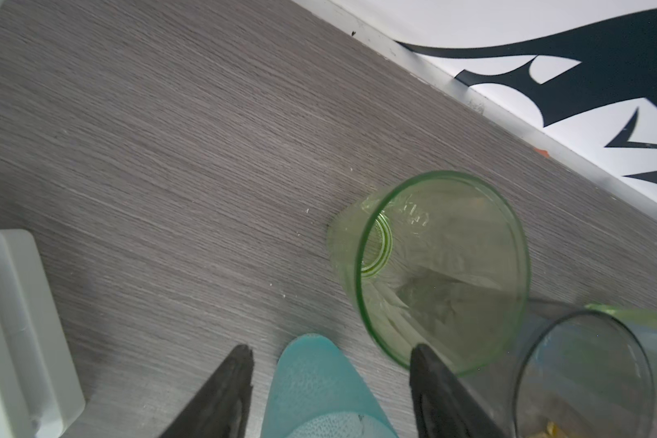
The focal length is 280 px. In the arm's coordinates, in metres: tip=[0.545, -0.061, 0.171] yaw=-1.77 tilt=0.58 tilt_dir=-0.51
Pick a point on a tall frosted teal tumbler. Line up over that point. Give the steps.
Tall frosted teal tumbler: at (317, 396)
Spot straight below the gripper: (292, 281)
Offset right in the picture ≈ 0.006 m
Offset up in the picture ≈ -0.042 m
Picture right, in the arm's axes = (cos(yaw), sin(yaw)) = (cos(-1.77), sin(-1.77)) = (-0.198, -0.980)
Picture up, in the arm's axes = (-sin(yaw), cos(yaw)) = (0.980, -0.198)
Move = offset right × picture right + offset up × picture up = 0.006 × (-0.198, -0.980) + (-0.042) × (0.980, -0.198) = (-0.042, 0.002) m
Goal = tip + move = (0.545, -0.061) + (-0.042, 0.002) = (0.503, -0.059) m
Length of the move = √((-0.042)² + 0.002²) = 0.042 m
Lined up already (within 0.02 m)? 0.042 ≥ 0.02, so no
